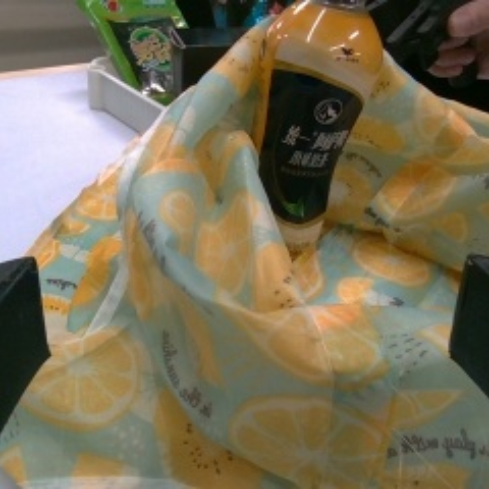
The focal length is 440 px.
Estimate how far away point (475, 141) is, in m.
0.242
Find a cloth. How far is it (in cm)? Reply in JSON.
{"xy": [249, 369], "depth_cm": 11.6}
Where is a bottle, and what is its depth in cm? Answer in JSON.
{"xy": [322, 56], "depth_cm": 19.1}
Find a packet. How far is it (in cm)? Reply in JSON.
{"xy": [133, 25], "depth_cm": 42.8}
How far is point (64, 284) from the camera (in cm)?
20.4
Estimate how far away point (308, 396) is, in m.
0.110
